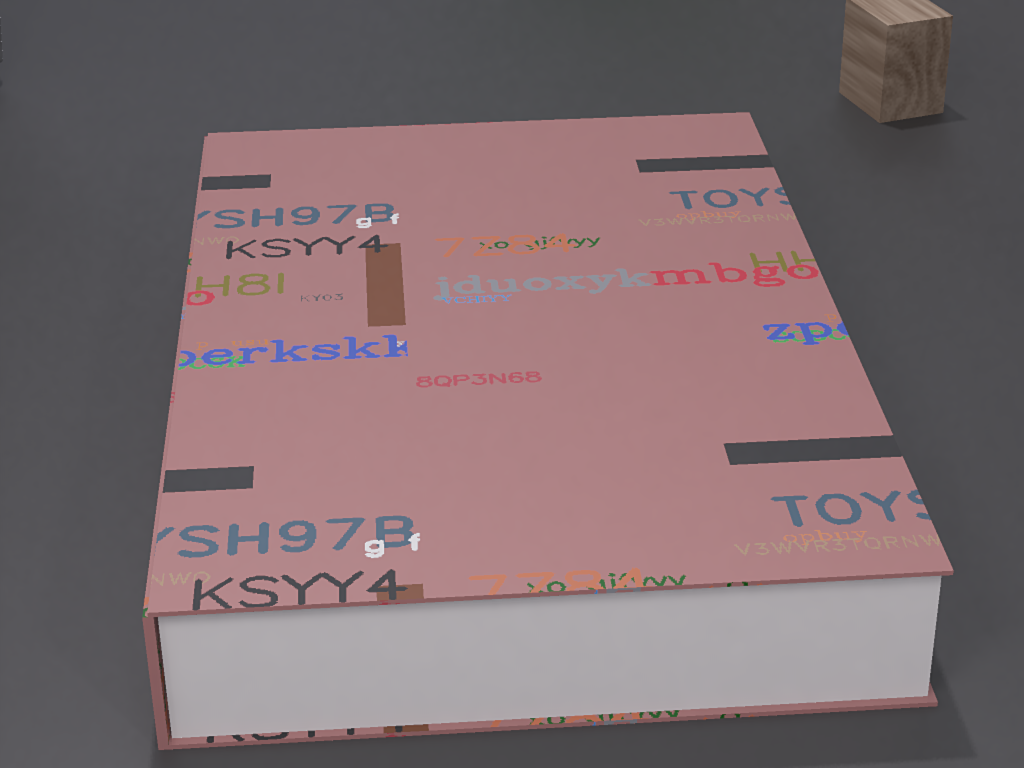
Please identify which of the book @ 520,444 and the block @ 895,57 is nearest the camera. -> the book
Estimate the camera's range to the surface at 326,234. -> approximately 0.509 metres
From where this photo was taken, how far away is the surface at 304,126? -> approximately 0.647 metres
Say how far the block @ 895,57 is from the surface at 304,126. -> approximately 0.183 metres
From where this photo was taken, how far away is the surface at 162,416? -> approximately 0.497 metres
